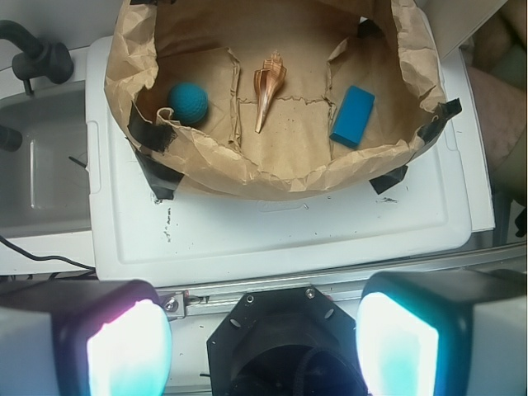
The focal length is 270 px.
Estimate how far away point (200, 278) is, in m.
0.287
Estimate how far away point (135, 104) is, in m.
0.186
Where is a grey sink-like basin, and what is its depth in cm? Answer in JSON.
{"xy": [44, 187], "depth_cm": 39.3}
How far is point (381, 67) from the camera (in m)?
0.299
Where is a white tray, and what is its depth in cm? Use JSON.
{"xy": [187, 239], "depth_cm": 29.1}
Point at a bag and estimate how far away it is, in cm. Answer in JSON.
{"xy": [211, 44], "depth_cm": 30.7}
